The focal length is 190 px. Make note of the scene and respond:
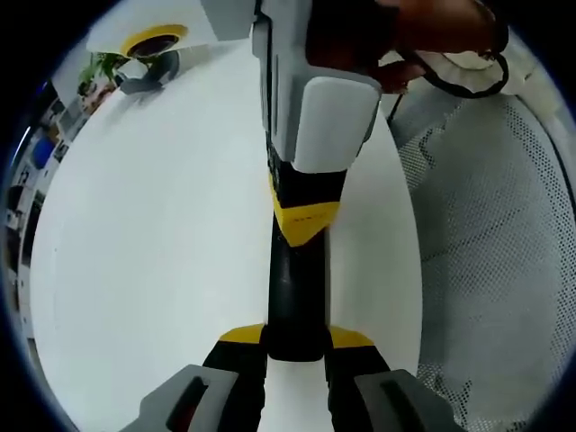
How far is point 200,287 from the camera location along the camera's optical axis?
5.24 inches

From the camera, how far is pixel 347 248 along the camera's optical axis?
0.141m

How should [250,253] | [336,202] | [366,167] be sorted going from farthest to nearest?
[366,167]
[250,253]
[336,202]

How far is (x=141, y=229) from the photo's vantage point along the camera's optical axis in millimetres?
149

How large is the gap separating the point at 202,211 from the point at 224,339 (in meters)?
0.114

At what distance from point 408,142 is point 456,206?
98 mm

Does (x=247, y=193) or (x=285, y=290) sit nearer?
(x=285, y=290)

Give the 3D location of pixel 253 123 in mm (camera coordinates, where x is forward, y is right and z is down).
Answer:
(192, -49, -122)

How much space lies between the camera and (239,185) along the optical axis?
16.3 centimetres

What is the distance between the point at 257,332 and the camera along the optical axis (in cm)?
9.0

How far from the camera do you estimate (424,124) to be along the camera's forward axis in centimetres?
15.5

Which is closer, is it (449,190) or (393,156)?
(449,190)

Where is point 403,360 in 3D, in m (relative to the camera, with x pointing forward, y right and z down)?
(0.108, 0.087, 0.106)

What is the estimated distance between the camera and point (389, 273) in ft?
0.439

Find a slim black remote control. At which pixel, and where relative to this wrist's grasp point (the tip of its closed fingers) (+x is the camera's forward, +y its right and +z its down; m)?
[295,283], offset (-0.001, 0.002, -0.014)

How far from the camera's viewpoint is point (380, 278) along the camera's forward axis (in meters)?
0.133

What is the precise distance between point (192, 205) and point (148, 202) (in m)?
0.064

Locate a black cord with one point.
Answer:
[450,54]

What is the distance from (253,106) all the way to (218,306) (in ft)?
0.757

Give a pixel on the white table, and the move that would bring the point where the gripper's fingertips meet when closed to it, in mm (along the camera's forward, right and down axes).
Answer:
[153, 234], offset (23, -136, -46)
